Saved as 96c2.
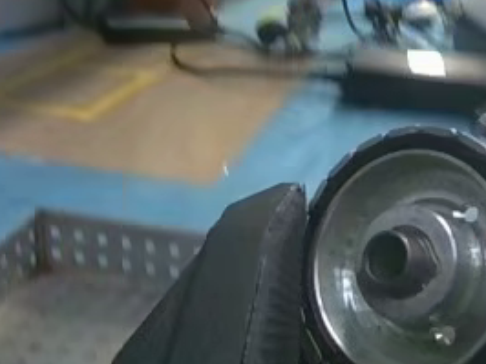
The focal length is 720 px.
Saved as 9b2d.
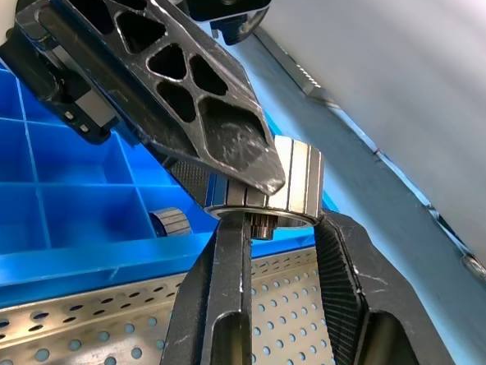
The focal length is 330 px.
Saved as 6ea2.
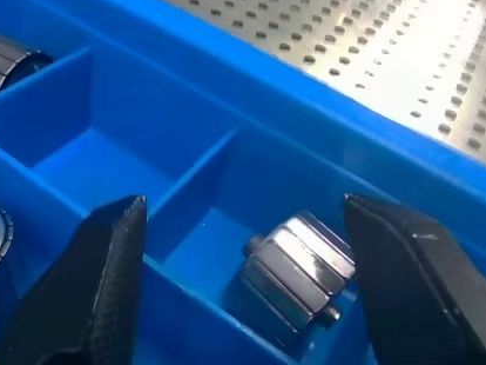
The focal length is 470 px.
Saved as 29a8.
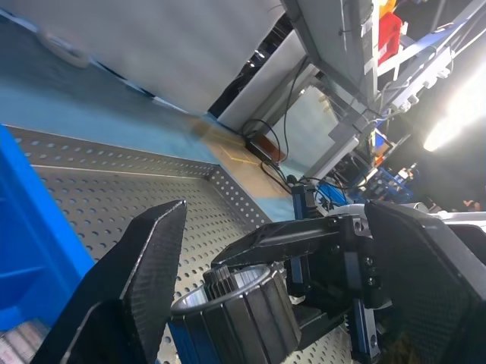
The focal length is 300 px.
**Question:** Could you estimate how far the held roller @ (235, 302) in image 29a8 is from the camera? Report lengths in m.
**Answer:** 0.089 m

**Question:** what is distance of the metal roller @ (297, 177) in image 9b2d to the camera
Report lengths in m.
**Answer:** 0.087 m

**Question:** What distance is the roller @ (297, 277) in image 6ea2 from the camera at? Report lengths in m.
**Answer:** 0.117 m

